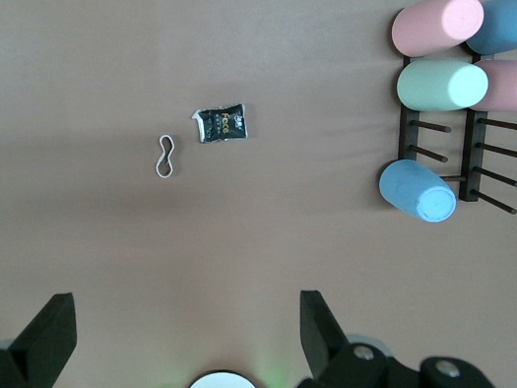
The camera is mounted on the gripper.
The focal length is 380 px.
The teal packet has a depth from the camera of 59.2 centimetres.
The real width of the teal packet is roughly 7.0 centimetres.
